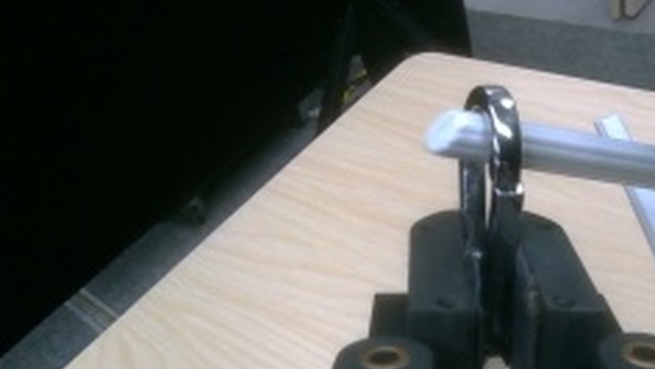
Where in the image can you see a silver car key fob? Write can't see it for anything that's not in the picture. can't see it
Quick one: depth of the point at <90, 245>? About 1165 mm.
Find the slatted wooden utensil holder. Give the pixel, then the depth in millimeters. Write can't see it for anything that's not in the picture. can't see it
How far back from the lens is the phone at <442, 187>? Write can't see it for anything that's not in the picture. can't see it
Where in the image can you see the white horizontal peg? Write can't see it for anything that's not in the picture. <589, 151>
